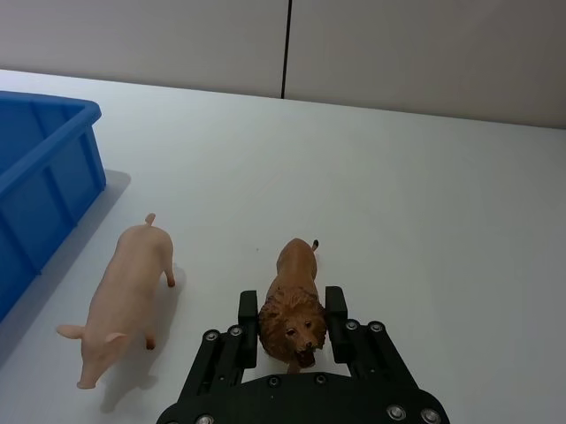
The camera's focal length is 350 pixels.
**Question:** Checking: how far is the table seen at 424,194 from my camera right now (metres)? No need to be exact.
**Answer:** 0.34 metres or so.

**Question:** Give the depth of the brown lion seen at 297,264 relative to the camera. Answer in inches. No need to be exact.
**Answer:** Depth: 7 inches.

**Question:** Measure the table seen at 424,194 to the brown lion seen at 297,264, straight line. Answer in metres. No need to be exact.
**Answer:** They're about 0.21 metres apart.

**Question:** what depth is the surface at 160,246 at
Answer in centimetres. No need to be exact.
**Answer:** 20 centimetres or so.

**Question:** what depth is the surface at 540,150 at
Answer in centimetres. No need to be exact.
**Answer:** Looks like 42 centimetres.

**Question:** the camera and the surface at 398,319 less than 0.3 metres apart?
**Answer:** yep

